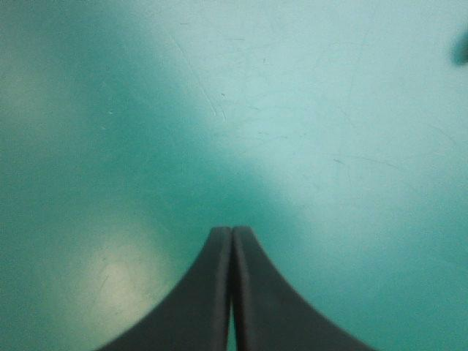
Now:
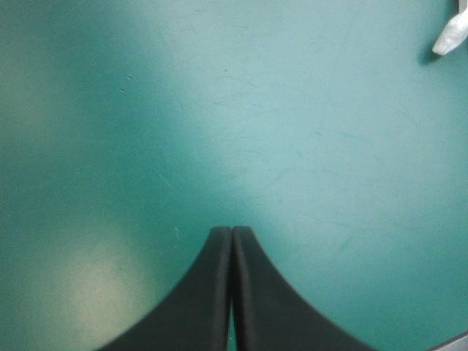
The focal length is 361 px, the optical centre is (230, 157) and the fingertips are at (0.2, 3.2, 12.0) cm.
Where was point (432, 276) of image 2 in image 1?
out of view
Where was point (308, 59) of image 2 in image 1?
[320, 72]
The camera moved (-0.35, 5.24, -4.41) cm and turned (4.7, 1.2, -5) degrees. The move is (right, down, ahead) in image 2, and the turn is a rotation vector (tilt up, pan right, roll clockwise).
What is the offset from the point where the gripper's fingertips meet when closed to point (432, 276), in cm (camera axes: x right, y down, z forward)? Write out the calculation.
In image 1: out of view, so can't triangulate
Estimated depth: about 30.4 cm
Right of the camera: about 16.8 cm
Down from the camera: about 9.9 cm
Offset = (right, down, depth) - fingertips = (16.8, 9.9, 30.4) - (0.2, 3.2, 12.0) = (16.6, 6.7, 18.4) cm
Would closing now pinch that exact spot? no
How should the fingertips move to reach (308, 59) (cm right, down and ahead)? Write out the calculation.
In image 1: (320, 72)
Lens distortion: small
Corrected for the turn = (320, 72) rotated by (-4.7, -1.2, 5) degrees = (316, 111)
Shift in y = 111 - 59 = 52 px
Pixels from centre = 111 - 157 = -46 px
Depth = (focal length * move down - pixels from centre * move ahead) / shift = (361 * 5.24 - (-46) * (-4.41)) / 52 = (1891.64 - 202.86) / 52 = 1688.78 / 52 = 32.5 cm
Right of the camera = (x - centre x) * depth / focal length = (308 - 230) * 32.5 / 361 = 7.0 cm
Down from the camera = (y - centre y) * depth / focal length = (59 - 157) * 32.5 / 361 = -8.8 cm
Offset = (right, down, depth) - fingertips = (7.0, -8.8, 32.5) - (0.2, 3.2, 12.0) = (6.8, -12.0, 20.5) cm
Would closing now pinch that exact spot? no
